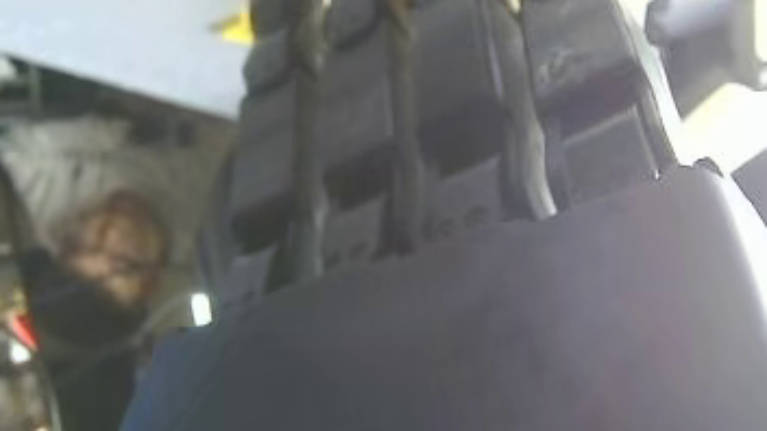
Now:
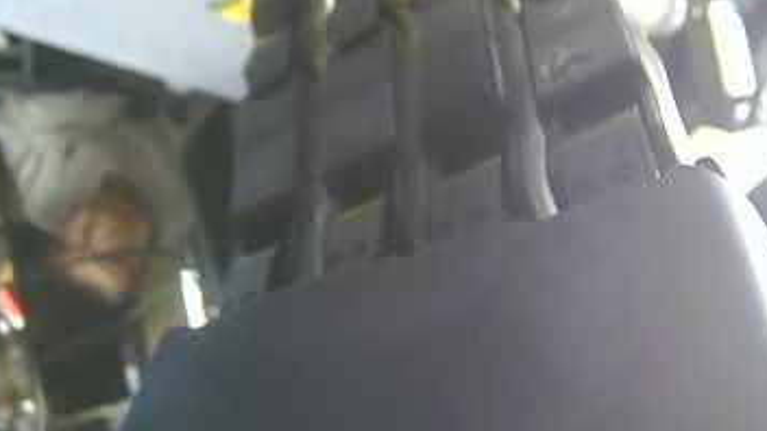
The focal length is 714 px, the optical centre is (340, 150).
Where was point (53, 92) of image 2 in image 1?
[60, 119]
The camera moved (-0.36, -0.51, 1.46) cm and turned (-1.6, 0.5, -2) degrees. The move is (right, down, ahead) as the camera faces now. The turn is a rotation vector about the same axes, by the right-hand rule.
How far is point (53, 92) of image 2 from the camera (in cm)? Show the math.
Same point in image 1: (60, 119)
Lens distortion: small
With the camera's turn undone = (60, 119) rotated by (1.6, -0.5, 2) degrees = (54, 89)
Parallax in y = 89 - 92 = -3 px, too small to triangulate
Depth by eye ≈ 109.7 cm
